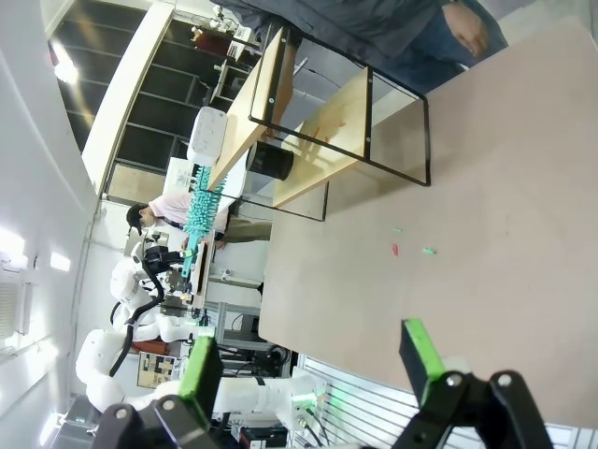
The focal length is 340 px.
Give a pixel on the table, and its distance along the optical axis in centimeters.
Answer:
(505,187), 44.4 centimeters

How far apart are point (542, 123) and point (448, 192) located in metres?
0.214

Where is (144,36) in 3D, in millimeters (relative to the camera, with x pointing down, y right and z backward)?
(-3647, -2890, -5053)

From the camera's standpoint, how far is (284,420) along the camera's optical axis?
3.233 ft

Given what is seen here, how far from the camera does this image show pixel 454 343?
1.557 ft

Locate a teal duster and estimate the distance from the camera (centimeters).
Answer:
[198, 220], 105.1 centimeters

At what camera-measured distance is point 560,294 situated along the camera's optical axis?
0.331 m

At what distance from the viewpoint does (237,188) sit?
203.8 centimetres

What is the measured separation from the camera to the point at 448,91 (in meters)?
0.588

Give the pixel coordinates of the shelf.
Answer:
(327, 140)

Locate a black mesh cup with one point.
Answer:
(272,162)

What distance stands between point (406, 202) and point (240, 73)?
581.2 centimetres

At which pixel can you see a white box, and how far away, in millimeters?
(207, 134), 718 millimeters

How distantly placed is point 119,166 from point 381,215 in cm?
576.3

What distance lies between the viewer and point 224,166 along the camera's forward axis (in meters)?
0.639

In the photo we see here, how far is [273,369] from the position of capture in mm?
2516

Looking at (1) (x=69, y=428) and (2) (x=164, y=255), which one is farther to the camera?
(1) (x=69, y=428)

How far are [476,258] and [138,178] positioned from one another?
234.32 inches

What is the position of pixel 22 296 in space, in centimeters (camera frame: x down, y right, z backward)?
(61.1, -263.3, -238.1)

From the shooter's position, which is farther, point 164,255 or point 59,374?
point 59,374

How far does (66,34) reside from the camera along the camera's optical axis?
4.344m

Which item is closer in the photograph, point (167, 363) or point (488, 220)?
point (488, 220)
